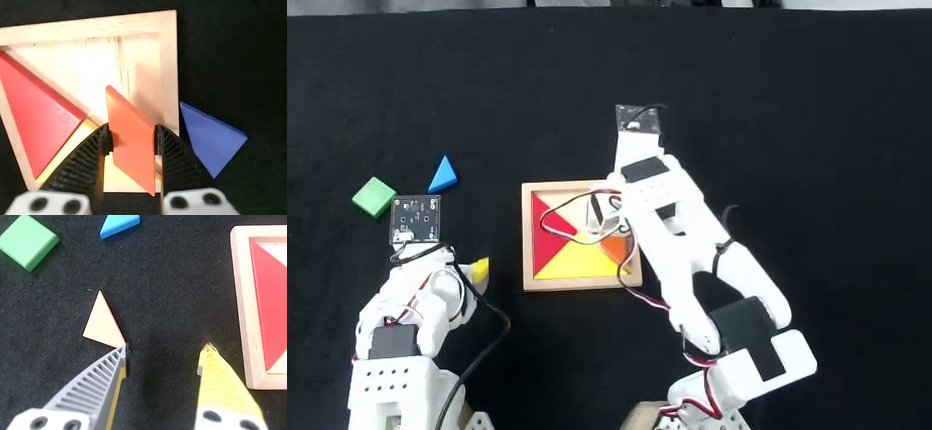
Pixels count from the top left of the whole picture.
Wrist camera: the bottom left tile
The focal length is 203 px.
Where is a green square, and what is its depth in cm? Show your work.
Pixel: (28, 241)
Edge pixels: (10, 225), (44, 257)
Apparent size = √((44 - 10)² + (257 - 225)²) = 47 px
Physical size ≈ 3.7 cm
Distance = focal length · physical size / apparent size = 203 · 3.7 / 47 = 16.0 cm
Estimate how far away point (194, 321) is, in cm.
14.8
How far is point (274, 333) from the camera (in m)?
0.139
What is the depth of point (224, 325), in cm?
14.7
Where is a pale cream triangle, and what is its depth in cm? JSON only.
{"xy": [103, 324], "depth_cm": 14.1}
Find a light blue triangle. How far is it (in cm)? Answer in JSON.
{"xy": [119, 223], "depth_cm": 16.0}
